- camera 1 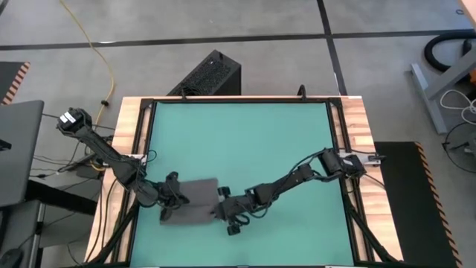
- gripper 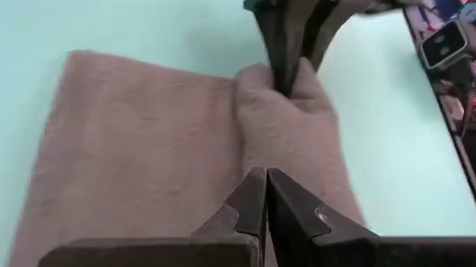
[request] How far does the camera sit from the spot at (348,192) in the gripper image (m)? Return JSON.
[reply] {"estimate_m": 0.166}
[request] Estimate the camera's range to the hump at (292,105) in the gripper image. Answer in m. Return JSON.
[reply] {"estimate_m": 0.193}
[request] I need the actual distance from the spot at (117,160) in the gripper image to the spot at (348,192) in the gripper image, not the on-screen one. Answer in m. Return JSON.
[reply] {"estimate_m": 0.143}
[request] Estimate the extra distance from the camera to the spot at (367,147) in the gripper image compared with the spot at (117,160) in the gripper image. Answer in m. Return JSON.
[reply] {"estimate_m": 0.072}
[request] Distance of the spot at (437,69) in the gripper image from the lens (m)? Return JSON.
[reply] {"estimate_m": 0.310}
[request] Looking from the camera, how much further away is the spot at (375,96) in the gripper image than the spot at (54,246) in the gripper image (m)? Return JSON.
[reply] {"estimate_m": 0.140}
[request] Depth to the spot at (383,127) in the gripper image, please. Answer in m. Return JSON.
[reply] {"estimate_m": 0.264}
